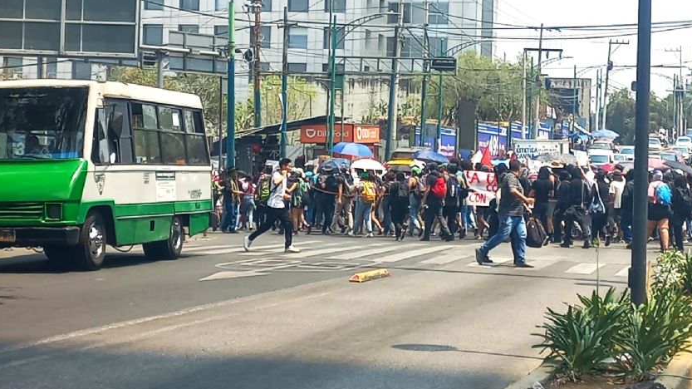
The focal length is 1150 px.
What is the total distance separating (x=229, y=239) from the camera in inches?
1029

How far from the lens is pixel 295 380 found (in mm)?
8582

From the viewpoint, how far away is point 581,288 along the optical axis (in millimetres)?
15774

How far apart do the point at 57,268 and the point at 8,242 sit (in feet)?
4.86

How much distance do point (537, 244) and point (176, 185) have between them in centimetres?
711

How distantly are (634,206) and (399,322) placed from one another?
2963mm

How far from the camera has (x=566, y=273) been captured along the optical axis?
1812 centimetres

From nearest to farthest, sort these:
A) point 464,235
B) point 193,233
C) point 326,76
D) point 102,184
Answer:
point 102,184, point 193,233, point 464,235, point 326,76

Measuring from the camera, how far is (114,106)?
17323 mm

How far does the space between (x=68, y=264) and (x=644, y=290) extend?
10.1m

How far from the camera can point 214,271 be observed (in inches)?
677

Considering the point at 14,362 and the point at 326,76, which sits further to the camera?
the point at 326,76

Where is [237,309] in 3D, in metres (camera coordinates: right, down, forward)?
(-1.20, 1.27, 12.64)

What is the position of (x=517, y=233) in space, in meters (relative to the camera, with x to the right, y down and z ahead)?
(2.80, 0.64, 18.64)

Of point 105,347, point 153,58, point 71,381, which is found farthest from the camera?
point 153,58

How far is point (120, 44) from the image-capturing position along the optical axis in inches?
1208

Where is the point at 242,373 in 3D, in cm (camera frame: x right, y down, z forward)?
(-80, 137, 880)

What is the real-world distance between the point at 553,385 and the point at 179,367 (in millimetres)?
2886

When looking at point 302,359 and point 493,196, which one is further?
point 493,196

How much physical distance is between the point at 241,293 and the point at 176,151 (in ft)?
19.0

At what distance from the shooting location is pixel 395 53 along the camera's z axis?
49.2 meters

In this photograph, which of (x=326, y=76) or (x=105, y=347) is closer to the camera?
(x=105, y=347)

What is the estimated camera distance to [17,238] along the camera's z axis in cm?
1594
